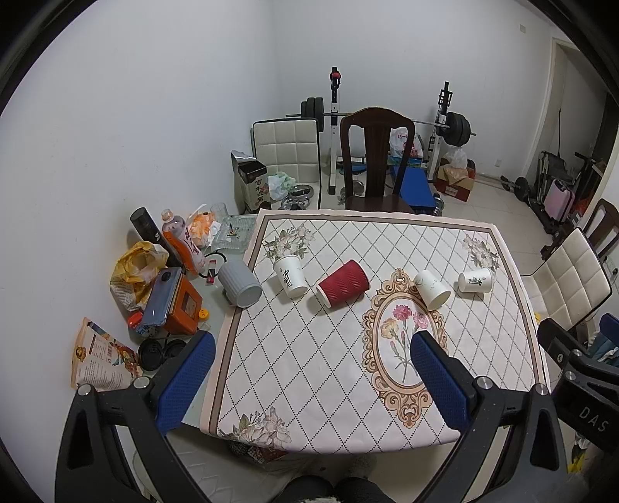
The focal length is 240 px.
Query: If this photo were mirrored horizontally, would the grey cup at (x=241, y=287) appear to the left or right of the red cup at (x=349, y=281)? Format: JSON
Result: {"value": "right"}
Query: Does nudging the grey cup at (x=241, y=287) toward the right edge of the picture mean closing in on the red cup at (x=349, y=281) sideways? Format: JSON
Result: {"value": "yes"}
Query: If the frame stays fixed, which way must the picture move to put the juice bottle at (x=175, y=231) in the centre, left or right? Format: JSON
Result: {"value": "right"}
